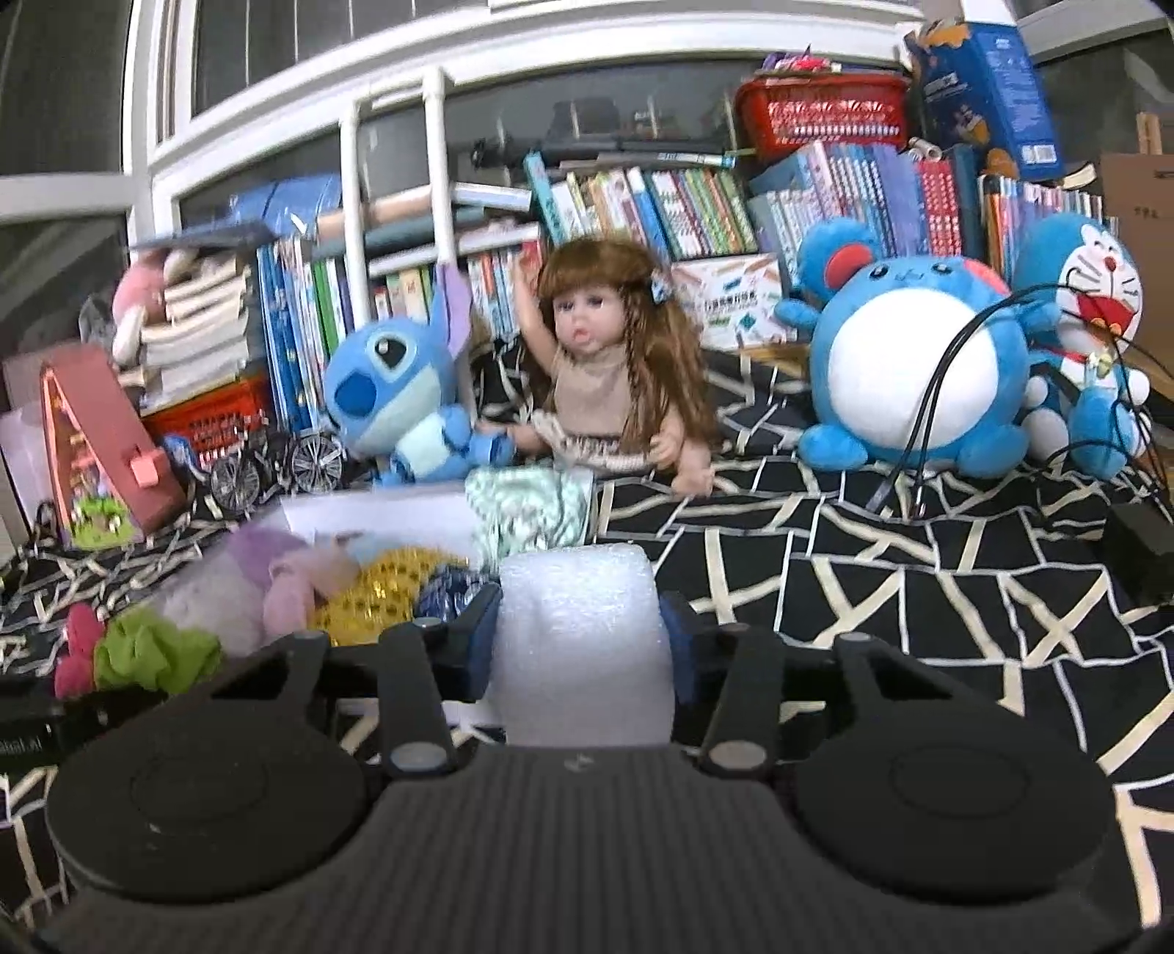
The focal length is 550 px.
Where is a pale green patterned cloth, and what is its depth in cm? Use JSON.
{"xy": [527, 508], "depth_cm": 34.5}
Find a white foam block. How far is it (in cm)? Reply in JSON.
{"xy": [580, 647], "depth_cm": 12.1}
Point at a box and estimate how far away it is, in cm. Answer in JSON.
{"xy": [731, 296], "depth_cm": 54.9}
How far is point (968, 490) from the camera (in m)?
0.36
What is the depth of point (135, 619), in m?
0.18
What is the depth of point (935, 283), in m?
0.36
